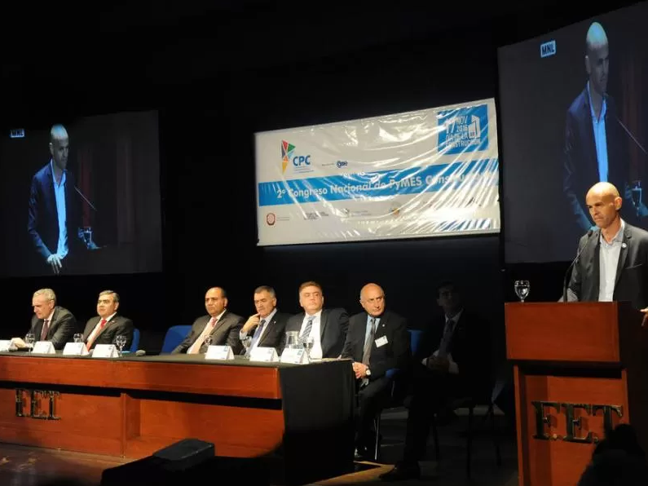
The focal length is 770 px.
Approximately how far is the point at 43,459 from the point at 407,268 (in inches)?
121

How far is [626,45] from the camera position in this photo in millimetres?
4433

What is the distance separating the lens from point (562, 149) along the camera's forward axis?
4.88m

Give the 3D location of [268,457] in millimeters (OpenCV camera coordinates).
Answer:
(-299, 1161, 4177)

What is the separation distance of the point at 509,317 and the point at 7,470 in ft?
10.6

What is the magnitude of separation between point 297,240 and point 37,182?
2.92 meters

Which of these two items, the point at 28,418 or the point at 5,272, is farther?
the point at 5,272

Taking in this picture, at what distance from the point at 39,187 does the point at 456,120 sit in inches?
170

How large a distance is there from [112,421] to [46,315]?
73.6 inches

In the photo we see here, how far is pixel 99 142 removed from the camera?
24.7 feet

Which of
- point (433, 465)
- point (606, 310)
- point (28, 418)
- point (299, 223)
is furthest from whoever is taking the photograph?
point (299, 223)

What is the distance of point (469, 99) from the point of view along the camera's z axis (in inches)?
235

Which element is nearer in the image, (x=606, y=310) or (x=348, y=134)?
(x=606, y=310)

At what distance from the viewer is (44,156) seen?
7.78 metres

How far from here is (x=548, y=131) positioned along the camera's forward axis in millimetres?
4962

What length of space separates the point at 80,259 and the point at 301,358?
3.98m

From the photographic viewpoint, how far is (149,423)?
15.8 ft

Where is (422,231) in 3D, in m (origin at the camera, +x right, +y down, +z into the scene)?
(0.78, -0.09, 6.09)

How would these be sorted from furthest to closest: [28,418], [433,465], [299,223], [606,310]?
1. [299,223]
2. [28,418]
3. [433,465]
4. [606,310]

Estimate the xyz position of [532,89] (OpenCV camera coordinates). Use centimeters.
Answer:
(138, -102, 507)

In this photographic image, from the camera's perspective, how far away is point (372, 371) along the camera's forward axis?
4873mm

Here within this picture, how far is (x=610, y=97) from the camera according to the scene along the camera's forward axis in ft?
14.9

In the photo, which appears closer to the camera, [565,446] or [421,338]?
[565,446]
